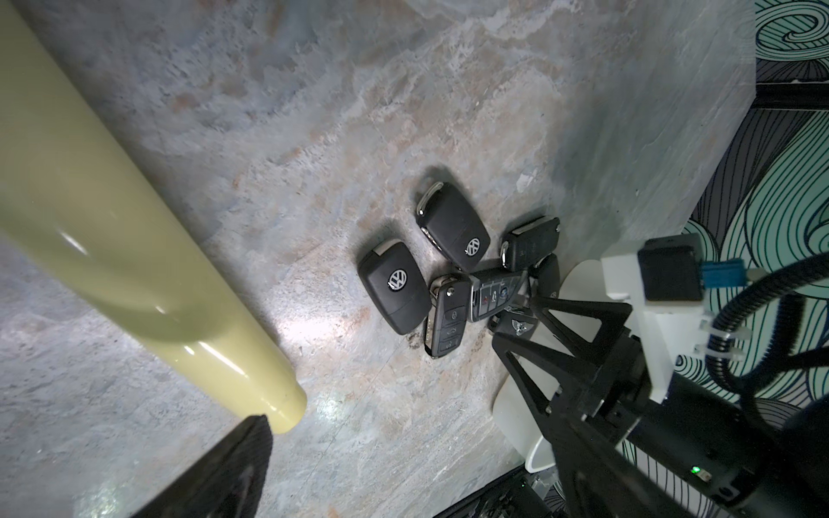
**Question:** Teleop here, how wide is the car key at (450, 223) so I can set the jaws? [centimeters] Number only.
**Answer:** 3.5

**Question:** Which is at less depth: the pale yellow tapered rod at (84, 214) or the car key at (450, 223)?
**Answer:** pale yellow tapered rod

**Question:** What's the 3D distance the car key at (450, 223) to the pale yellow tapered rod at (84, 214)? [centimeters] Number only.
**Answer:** 15.4

